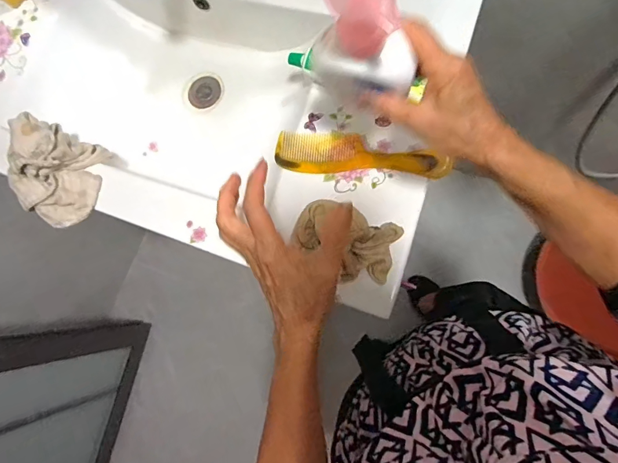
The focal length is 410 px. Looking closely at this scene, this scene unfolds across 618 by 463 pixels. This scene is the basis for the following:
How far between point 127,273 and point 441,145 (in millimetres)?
1247

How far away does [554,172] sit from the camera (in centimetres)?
30.3

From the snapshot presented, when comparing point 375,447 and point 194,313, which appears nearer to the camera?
point 375,447

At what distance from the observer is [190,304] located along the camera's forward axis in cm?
140.4

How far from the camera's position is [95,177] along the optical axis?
0.542m

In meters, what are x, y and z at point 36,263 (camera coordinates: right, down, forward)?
(-0.734, 0.079, 1.068)

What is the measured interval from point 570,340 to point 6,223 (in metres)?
1.154

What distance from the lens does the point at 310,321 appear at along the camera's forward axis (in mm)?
333

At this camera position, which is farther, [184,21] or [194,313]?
[194,313]

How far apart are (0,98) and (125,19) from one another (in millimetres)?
240

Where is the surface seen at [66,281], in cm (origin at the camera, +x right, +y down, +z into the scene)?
(-70.4, 13.8, 116.2)

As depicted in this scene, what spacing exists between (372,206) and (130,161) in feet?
1.420

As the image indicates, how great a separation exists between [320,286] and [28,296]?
1.058 meters

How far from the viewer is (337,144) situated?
1.631 feet

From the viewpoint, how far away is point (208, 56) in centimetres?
67.6

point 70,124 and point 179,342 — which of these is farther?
point 179,342

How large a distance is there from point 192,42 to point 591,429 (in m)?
0.718

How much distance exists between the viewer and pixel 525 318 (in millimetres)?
464

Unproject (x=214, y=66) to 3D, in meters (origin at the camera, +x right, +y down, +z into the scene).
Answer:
(-0.170, -0.294, 0.679)

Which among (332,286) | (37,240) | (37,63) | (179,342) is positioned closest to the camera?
(332,286)

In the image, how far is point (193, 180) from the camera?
63.5cm

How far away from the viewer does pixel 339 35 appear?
0.299 meters

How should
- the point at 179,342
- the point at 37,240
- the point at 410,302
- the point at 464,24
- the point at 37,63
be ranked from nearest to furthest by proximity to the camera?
the point at 464,24
the point at 37,63
the point at 37,240
the point at 410,302
the point at 179,342
